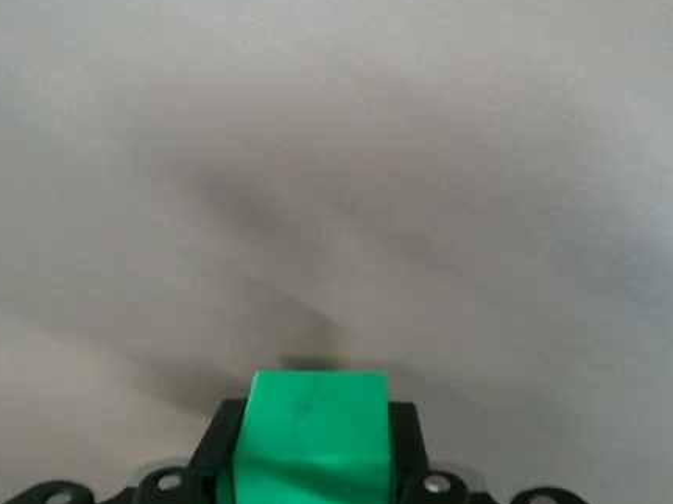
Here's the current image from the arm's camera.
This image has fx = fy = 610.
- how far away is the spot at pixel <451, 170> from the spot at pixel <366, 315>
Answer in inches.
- 1.8 inches.
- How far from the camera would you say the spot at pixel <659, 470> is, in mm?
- 181 millimeters.
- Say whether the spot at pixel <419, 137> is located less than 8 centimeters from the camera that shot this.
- No.
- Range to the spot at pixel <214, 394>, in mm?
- 180 millimeters.
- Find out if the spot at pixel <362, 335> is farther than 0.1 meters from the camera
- Yes.
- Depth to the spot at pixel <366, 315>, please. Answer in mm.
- 170 millimeters.
